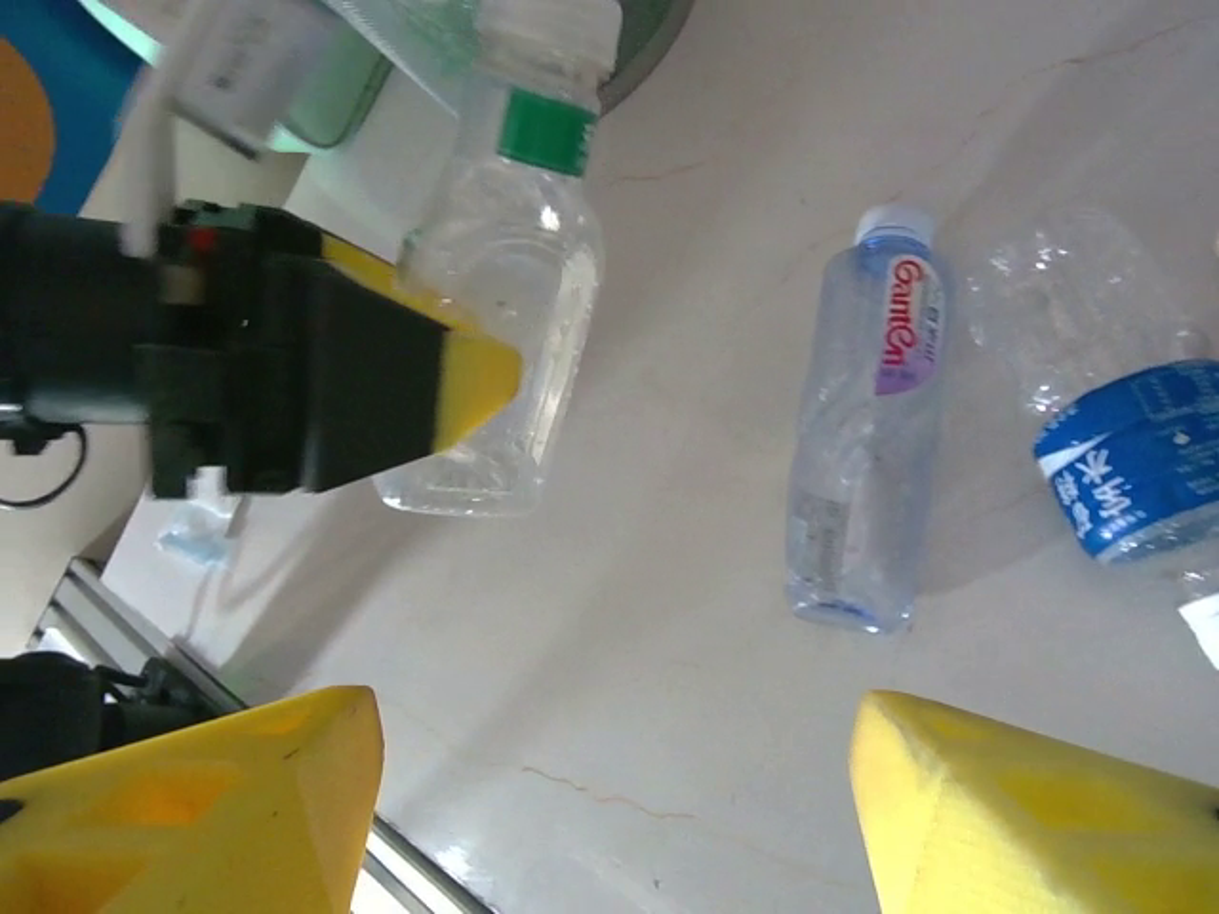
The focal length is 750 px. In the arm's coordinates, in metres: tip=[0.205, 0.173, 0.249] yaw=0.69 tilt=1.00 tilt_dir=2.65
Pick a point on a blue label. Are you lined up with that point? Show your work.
Blue label: at (1128, 457)
Spot straight below the gripper: (932, 770)
Error right in the image: about 0.081 m
Error up in the image: about 0.087 m
Image right, in the arm's axes = (cos(yaw), sin(yaw)) = (cos(0.69), sin(0.69)) = (0.771, 0.637)
Image up, in the arm's axes = (-sin(yaw), cos(yaw)) = (-0.637, 0.771)
Move = error right * image right + error up * image up = 0.081 * (0.771, 0.637) + 0.087 * (-0.637, 0.771) = (0.007, 0.119) m
Goal = tip + move = (0.205, 0.173) + (0.007, 0.119) = (0.212, 0.292) m
Length of the move = sqrt(0.007^2 + 0.119^2) = 0.119 m
Lined up (within 0.02 m)? 0.119 >= 0.02, so no
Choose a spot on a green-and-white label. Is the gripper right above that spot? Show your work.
Green-and-white label: at (547, 132)
Spot straight below the gripper: (932, 770)
Error right in the image: about -0.042 m
Error up in the image: about 0.158 m
Image right, in the arm's axes = (cos(yaw), sin(yaw)) = (cos(0.69), sin(0.69)) = (0.771, 0.637)
Image up, in the arm's axes = (-sin(yaw), cos(yaw)) = (-0.637, 0.771)
Move = error right * image right + error up * image up = -0.042 * (0.771, 0.637) + 0.158 * (-0.637, 0.771) = (-0.133, 0.095) m
Goal = tip + move = (0.205, 0.173) + (-0.133, 0.095) = (0.072, 0.268) m
Length of the move = sqrt((-0.133)^2 + 0.095^2) = 0.163 m
Lined up (within 0.02 m)? 0.163 >= 0.02, so no
